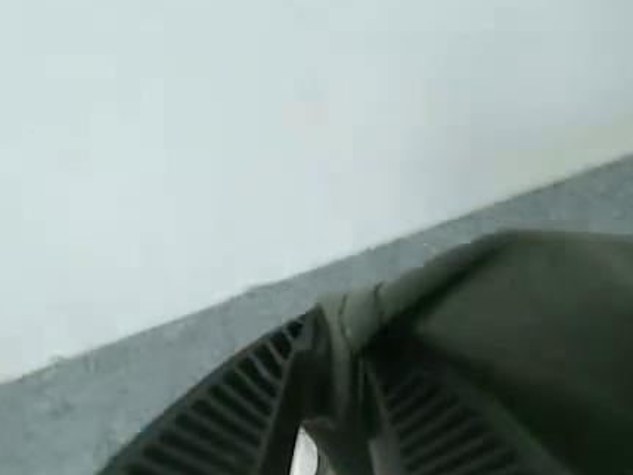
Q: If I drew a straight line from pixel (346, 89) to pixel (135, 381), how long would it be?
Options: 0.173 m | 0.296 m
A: 0.296 m
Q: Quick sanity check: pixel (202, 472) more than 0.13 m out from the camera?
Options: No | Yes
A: No
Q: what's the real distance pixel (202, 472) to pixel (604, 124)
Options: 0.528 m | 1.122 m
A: 0.528 m
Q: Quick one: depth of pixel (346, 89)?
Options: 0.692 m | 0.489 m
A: 0.489 m
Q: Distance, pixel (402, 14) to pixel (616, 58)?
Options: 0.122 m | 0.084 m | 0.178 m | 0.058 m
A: 0.178 m
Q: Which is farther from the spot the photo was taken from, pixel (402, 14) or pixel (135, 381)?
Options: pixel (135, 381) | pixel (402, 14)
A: pixel (135, 381)
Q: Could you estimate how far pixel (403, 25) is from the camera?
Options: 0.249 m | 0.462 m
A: 0.462 m
